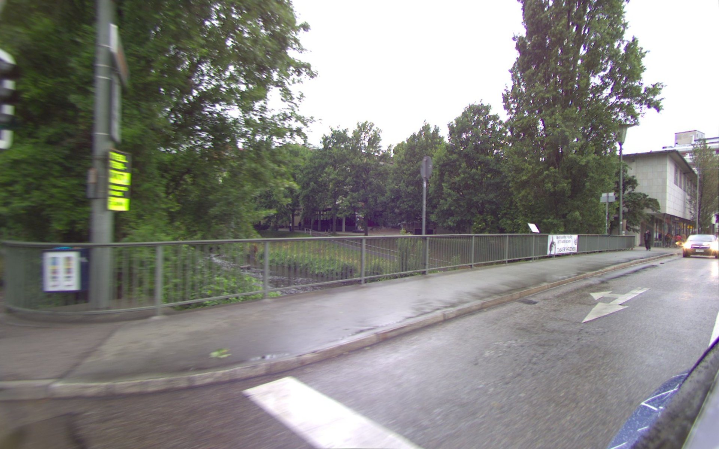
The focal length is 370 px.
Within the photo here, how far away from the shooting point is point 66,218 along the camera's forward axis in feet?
21.4

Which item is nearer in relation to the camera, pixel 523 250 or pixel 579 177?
pixel 523 250

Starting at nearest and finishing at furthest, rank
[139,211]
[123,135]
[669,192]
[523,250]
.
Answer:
1. [123,135]
2. [139,211]
3. [523,250]
4. [669,192]

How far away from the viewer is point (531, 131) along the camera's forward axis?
96.0ft

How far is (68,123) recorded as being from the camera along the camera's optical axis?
6739 mm

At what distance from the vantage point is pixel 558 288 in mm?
8758

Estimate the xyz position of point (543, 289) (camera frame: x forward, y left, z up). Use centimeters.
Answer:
(858, -437, -153)

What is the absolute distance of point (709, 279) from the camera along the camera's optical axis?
10631mm

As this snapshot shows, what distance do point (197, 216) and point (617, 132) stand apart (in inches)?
1145

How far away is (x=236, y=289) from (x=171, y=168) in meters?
7.40

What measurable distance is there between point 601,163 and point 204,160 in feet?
104

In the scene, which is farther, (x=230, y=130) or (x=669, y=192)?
(x=669, y=192)

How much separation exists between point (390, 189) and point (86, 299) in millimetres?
33350

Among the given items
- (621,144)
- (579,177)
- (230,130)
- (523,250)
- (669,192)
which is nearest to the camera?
(230,130)

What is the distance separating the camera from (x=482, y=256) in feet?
37.8

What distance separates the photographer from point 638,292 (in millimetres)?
8373

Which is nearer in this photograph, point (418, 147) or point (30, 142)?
point (30, 142)

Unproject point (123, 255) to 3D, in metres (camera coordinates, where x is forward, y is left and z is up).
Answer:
(5.97, 3.72, -0.55)

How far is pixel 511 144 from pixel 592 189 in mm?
8695

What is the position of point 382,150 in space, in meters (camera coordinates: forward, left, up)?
(49.91, -3.74, 9.04)

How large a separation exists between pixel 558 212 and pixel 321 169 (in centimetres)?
2984

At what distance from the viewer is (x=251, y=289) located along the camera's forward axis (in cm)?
1771

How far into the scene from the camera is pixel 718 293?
8.24m
